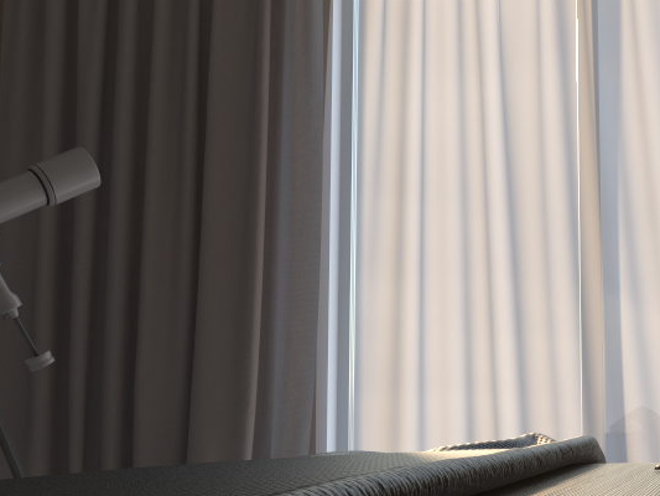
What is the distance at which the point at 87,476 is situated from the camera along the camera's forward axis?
1048 millimetres

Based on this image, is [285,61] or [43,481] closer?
[43,481]

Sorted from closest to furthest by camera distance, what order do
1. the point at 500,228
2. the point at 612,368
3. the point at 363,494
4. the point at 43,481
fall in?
1. the point at 363,494
2. the point at 43,481
3. the point at 612,368
4. the point at 500,228

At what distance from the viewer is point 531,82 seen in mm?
3410

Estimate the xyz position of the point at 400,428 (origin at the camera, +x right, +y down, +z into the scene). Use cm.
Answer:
(22, 56, 342)

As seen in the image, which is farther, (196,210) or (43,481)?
(196,210)

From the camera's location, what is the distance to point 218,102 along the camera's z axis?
3538 mm

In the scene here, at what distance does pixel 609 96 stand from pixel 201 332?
4.82ft

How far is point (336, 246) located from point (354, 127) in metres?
0.39

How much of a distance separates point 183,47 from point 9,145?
624 mm

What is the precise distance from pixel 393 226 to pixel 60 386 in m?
1.13

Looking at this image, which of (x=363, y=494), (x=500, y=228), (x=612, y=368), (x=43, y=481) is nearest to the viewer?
(x=363, y=494)

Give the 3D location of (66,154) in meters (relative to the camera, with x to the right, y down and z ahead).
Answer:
(-0.69, -0.25, 3.13)

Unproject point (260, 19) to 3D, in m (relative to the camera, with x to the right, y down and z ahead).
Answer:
(-0.21, -0.72, 3.56)

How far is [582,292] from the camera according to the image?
10.8 ft

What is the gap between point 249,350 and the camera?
334 cm

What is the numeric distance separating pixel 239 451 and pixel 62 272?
846mm

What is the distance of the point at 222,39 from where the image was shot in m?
3.58

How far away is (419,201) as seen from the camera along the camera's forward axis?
3508mm

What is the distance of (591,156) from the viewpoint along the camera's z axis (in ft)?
11.0

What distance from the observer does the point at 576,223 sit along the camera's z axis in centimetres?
334

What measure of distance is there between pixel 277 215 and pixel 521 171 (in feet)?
2.56

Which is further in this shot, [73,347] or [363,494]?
[73,347]
